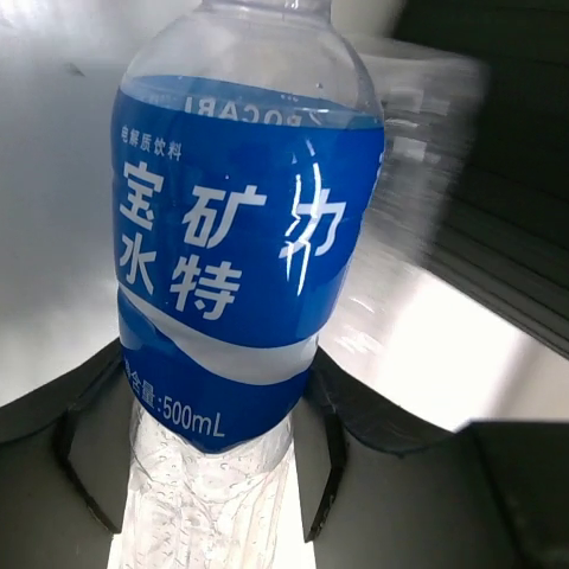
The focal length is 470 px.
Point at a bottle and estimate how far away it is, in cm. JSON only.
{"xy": [248, 133], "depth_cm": 7.6}
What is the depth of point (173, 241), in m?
0.086
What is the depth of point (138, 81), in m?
0.085
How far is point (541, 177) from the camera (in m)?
0.151
